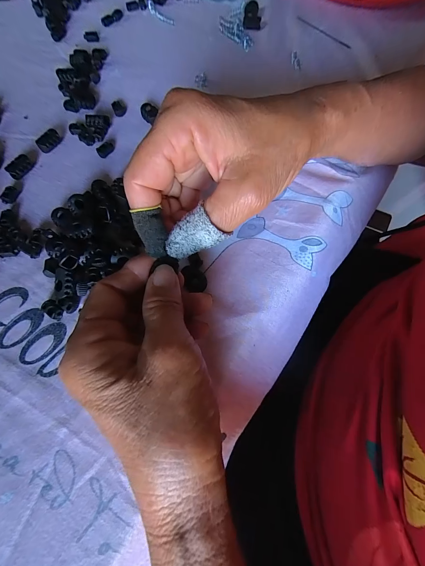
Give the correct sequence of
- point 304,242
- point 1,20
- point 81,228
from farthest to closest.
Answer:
point 1,20, point 304,242, point 81,228

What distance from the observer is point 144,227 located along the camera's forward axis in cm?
15.1

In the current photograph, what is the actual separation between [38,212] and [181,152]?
0.159 metres

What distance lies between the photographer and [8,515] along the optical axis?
0.483 ft

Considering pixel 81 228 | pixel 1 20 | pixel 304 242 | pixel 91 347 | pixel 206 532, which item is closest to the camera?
pixel 206 532

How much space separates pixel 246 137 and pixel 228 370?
0.145m

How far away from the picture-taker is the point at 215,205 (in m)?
0.144

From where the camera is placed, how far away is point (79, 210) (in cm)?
20.3

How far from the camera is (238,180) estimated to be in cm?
13.9

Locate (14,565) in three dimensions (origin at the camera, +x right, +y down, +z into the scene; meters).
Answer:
(-0.107, 0.153, 0.140)

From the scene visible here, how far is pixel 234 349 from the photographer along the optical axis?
0.608 ft

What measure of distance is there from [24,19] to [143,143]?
360 millimetres

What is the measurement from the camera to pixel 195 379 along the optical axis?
0.115 meters

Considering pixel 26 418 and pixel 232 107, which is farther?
pixel 26 418

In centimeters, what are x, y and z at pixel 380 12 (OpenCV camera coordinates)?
(22.4, -36.0, 34.5)

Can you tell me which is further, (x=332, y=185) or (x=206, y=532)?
(x=332, y=185)

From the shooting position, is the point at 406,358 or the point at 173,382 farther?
the point at 406,358

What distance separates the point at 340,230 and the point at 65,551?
290 mm

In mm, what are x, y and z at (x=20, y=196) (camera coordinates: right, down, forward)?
(-168, -75, 227)

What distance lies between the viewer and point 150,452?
0.100 meters

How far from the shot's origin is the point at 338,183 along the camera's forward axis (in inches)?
9.36

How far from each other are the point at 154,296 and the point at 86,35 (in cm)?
35.4

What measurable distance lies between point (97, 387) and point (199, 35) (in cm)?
40.3
